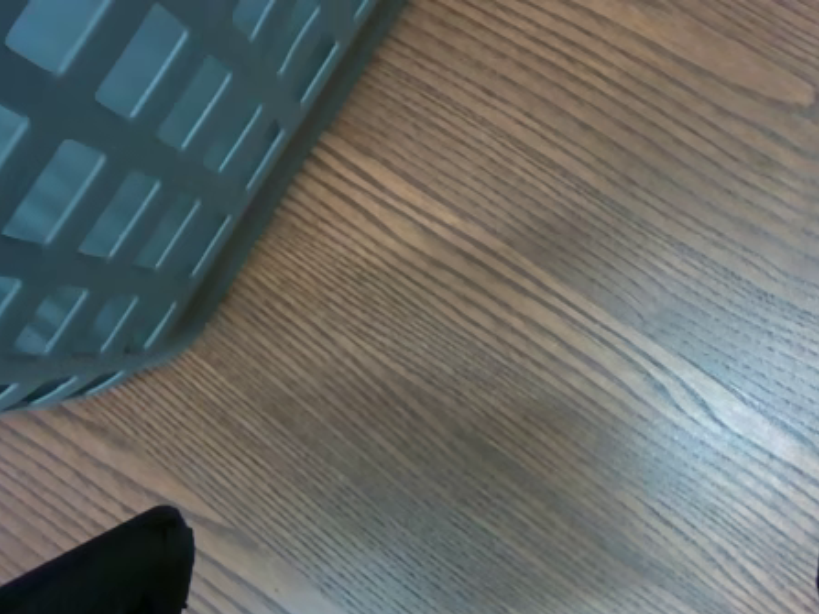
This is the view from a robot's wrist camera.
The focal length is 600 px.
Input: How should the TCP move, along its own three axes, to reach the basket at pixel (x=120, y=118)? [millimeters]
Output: left by 89 millimeters, up by 56 millimeters and forward by 77 millimeters
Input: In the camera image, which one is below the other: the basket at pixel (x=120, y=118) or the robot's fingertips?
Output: the robot's fingertips
